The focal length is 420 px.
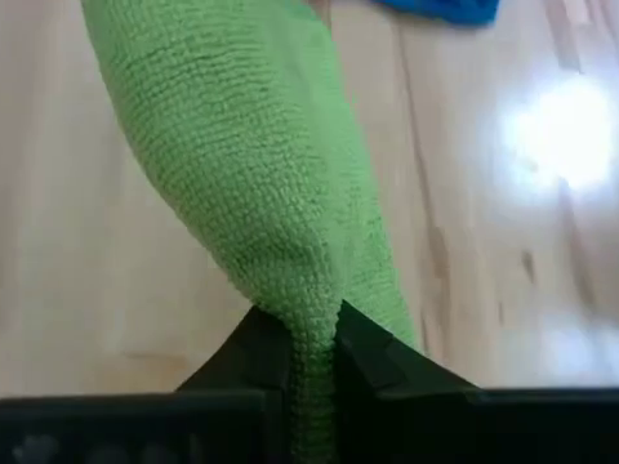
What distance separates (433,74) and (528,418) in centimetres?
31.3

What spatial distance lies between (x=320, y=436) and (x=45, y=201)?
0.192 meters

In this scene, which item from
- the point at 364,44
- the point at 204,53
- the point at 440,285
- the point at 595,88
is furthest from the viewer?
the point at 595,88

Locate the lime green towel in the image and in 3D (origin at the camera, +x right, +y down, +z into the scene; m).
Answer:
[243, 168], at (-0.013, -0.013, 0.083)

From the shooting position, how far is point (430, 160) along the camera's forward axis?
28.8 cm

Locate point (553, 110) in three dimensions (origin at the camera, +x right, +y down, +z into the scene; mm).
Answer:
(187, -94, 341)

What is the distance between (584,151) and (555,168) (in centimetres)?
3.7

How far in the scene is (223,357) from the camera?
0.065m

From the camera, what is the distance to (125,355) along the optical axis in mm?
195

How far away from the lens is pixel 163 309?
0.206 meters

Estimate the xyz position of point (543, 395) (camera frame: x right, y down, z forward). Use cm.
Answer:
(2.0, 1.4, 3.7)

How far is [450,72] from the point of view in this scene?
31.9cm

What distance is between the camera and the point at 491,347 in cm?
26.1

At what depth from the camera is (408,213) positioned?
270mm

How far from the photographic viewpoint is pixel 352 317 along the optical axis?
0.277 feet

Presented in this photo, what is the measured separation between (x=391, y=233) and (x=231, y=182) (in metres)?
0.191

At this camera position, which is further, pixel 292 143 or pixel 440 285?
pixel 440 285

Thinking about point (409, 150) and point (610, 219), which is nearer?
point (409, 150)
